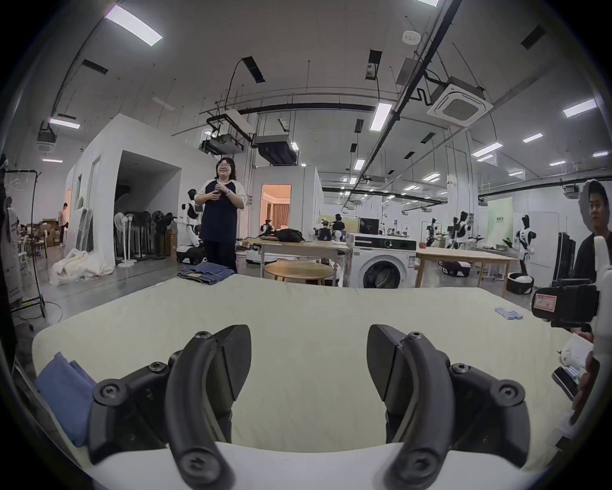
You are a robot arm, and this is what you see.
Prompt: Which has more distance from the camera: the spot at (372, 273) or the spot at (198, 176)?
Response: the spot at (198, 176)

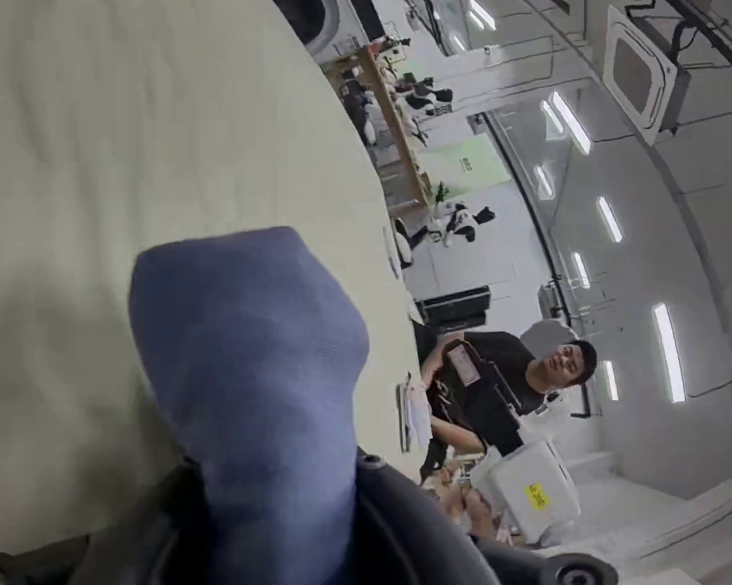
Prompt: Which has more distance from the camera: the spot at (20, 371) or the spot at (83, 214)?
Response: the spot at (83, 214)

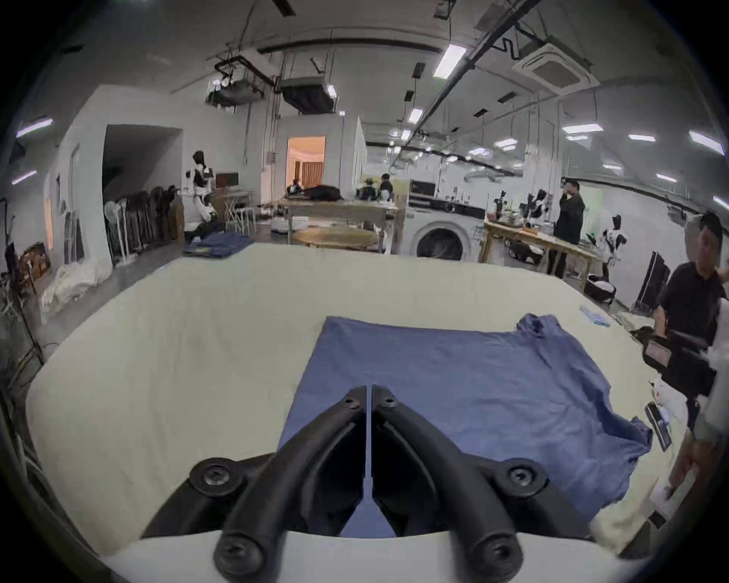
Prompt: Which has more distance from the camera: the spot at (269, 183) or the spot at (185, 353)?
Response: the spot at (269, 183)

